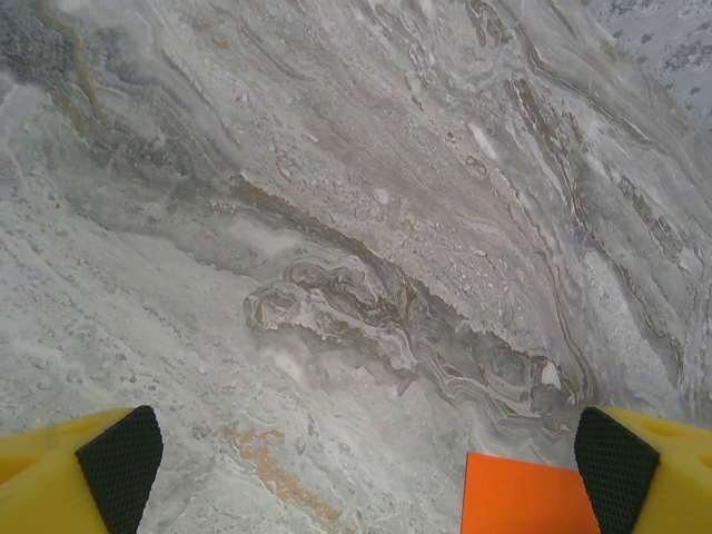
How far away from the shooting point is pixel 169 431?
180 millimetres

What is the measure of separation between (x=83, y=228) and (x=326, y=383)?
0.425ft

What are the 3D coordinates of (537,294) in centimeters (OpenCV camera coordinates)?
(13.2, 2.0, 32.5)

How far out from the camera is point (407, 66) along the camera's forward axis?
0.997 feet

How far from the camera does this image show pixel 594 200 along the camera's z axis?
396 mm

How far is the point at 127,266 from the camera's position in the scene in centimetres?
18.5

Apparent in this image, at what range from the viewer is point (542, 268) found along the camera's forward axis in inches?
13.19

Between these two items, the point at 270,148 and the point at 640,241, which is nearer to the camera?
the point at 270,148

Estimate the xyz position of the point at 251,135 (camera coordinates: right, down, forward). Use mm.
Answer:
(-58, -70, 229)

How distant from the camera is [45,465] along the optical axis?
65mm

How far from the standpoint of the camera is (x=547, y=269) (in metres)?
0.34

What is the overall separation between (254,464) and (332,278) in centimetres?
9.7

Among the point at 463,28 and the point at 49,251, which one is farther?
the point at 463,28

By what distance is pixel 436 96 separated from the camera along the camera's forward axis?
31.3cm

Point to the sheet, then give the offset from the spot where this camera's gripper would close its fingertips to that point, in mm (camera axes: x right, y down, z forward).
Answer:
(523, 494), offset (102, 109, 182)

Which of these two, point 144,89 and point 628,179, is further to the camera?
point 628,179

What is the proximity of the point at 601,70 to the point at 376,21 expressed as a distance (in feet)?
0.98

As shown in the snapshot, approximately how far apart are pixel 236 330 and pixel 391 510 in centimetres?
12.3
